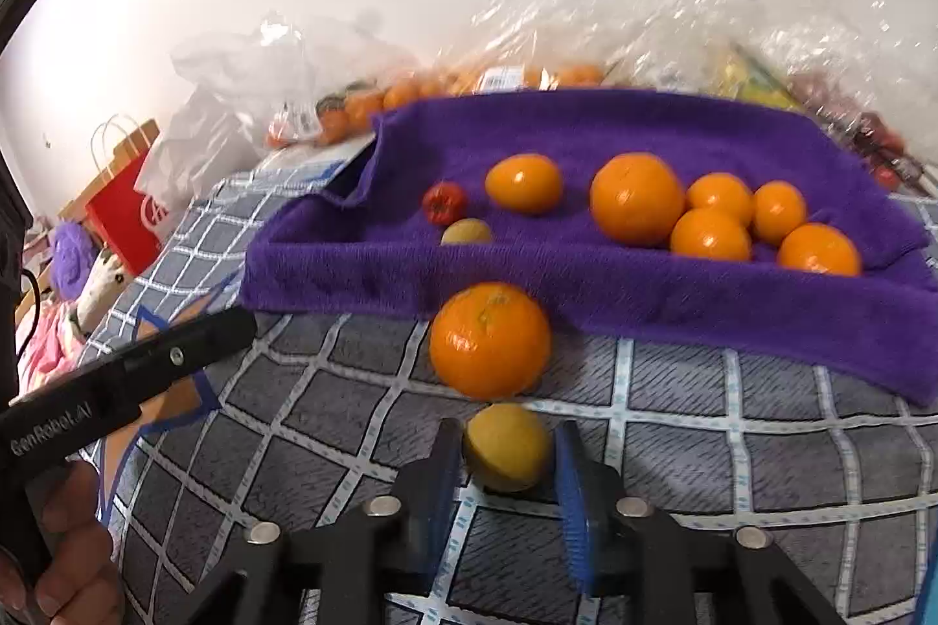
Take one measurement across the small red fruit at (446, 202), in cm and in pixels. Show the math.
Real span ≈ 2.4 cm
Edges: (425, 213), (465, 193)
Span in the image = sqrt((465 - 425)^2 + (213 - 193)^2) = 45 px
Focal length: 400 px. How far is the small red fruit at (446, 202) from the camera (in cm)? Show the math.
Distance = focal length * real span / span in the image = 400 * 2.4 / 45 = 21.3 cm
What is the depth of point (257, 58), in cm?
23.9
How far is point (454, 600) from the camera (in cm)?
9.5
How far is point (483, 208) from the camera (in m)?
0.219
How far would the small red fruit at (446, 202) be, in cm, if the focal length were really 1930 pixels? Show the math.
Distance = focal length * real span / span in the image = 1930 * 2.4 / 45 = 102.9 cm
